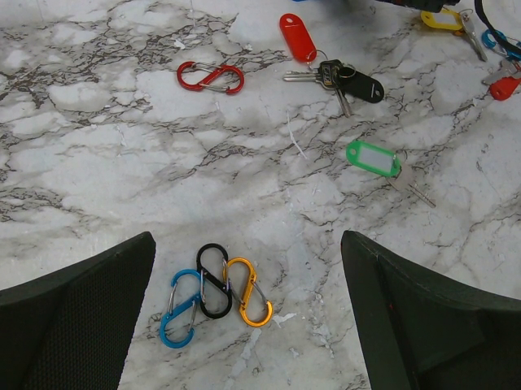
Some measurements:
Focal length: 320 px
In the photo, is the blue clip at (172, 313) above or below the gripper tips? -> Below
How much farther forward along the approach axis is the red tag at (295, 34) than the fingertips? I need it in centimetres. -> 19.8
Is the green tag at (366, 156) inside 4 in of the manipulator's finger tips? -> No
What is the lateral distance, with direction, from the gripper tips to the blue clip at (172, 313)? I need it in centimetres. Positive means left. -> 5.3
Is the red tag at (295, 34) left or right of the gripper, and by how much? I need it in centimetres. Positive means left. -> -3.6
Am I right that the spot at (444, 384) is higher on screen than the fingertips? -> No
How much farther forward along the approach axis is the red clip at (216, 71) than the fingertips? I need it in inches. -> 6.0
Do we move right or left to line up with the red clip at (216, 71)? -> left
